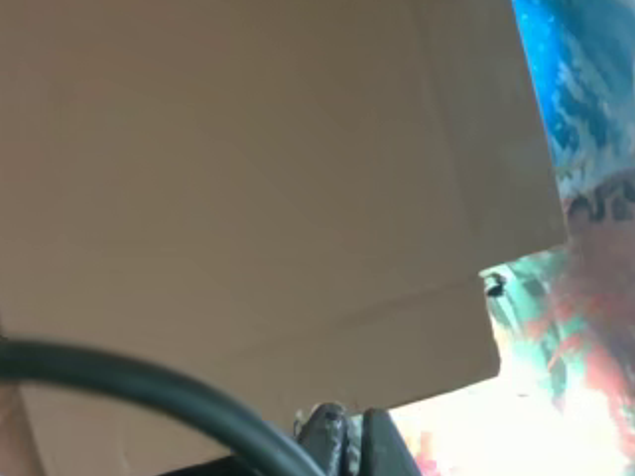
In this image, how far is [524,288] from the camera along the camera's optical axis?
2.37 metres

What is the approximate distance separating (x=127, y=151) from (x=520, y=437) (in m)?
2.01

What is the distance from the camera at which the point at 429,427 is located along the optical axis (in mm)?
2385

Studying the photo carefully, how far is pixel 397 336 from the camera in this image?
89.2 centimetres

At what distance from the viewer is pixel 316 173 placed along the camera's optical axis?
87.1 cm

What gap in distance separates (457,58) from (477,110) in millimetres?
76

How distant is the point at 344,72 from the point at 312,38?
0.202 feet

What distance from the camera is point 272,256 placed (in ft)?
2.89

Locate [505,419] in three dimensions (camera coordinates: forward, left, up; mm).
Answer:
(2378, -699, -673)

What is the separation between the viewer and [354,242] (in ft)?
2.89

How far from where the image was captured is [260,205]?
873 mm

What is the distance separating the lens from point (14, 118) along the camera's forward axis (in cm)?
85.8

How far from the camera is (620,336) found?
2.34m

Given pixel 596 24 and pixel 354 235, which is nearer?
pixel 354 235

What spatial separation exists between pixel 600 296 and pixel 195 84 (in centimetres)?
196.9

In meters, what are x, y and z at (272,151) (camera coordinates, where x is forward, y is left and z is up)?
(0.866, 0.058, 0.117)

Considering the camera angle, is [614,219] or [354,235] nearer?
[354,235]

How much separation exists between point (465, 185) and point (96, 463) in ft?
2.07

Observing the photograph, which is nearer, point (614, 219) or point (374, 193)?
point (374, 193)

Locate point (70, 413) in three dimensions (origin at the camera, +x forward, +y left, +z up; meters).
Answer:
(0.903, 0.333, -0.237)

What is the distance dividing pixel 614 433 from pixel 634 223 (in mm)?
785
